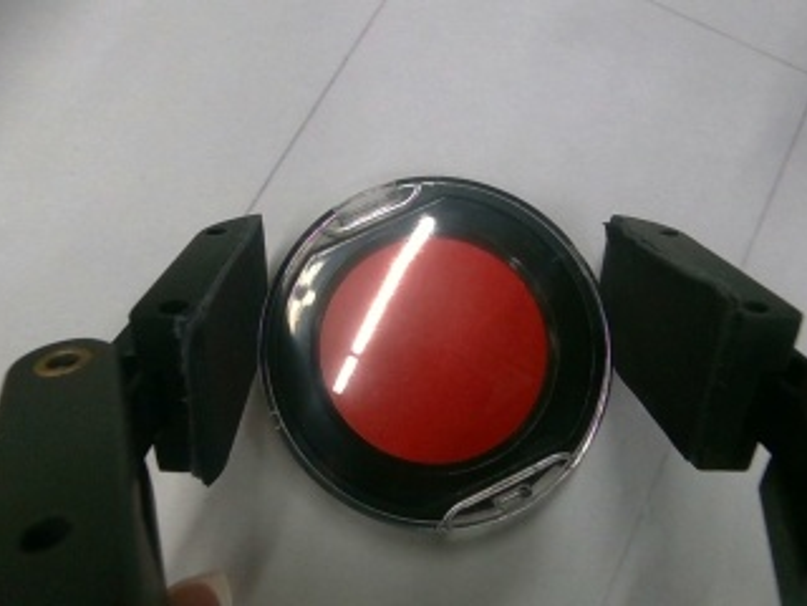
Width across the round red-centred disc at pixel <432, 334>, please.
Somewhere near 37mm.

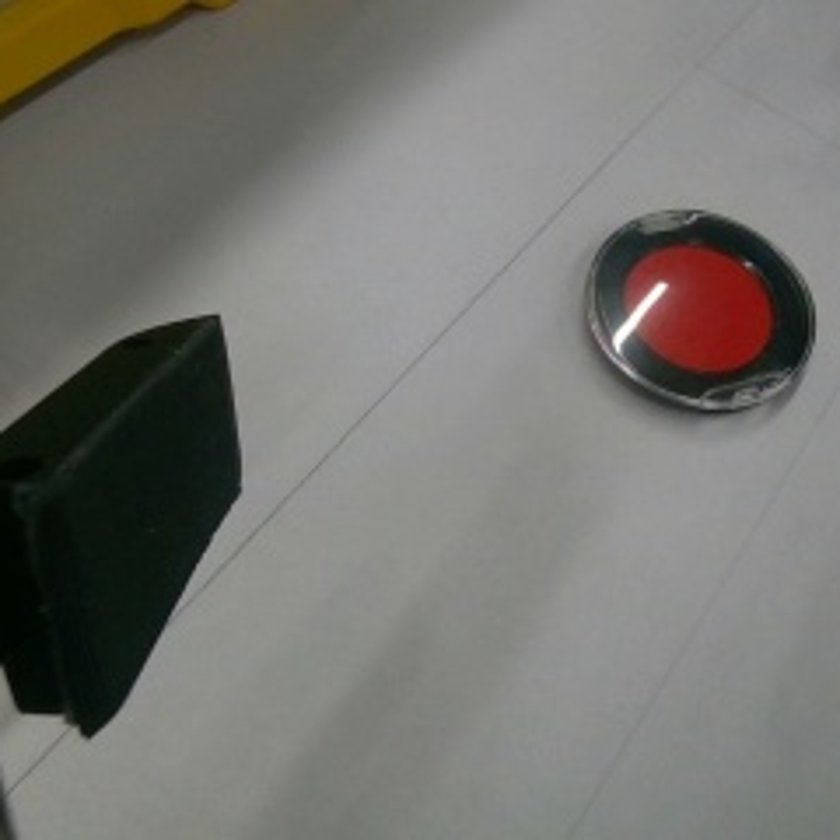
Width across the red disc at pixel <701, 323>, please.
Somewhere near 40mm.

